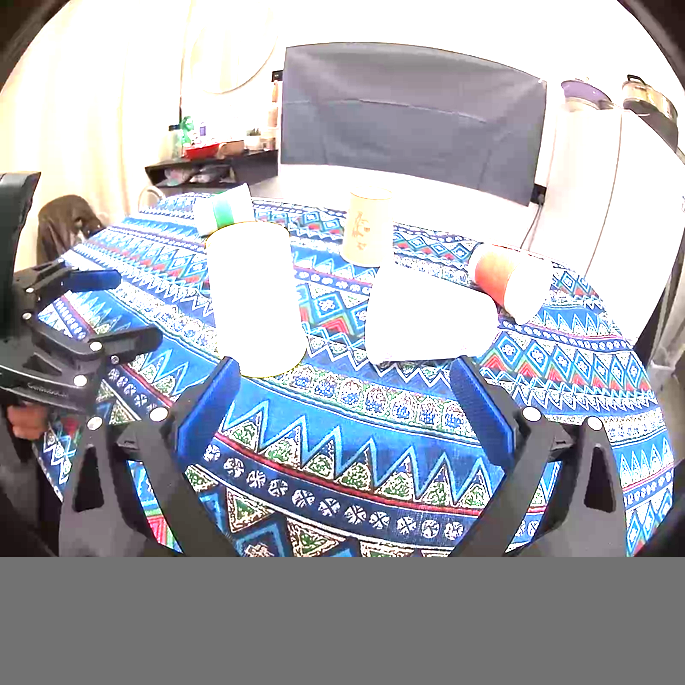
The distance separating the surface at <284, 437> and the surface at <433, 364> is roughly thirteen centimetres.
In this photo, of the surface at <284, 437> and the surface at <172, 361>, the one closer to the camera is the surface at <284, 437>.
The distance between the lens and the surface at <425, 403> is sixteen centimetres.
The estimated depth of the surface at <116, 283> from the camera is seventeen centimetres.
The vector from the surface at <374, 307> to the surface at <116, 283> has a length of twenty-four centimetres.
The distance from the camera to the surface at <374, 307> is twenty-two centimetres.
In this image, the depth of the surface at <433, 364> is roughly nineteen centimetres.
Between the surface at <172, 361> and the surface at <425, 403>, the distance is nineteen centimetres.
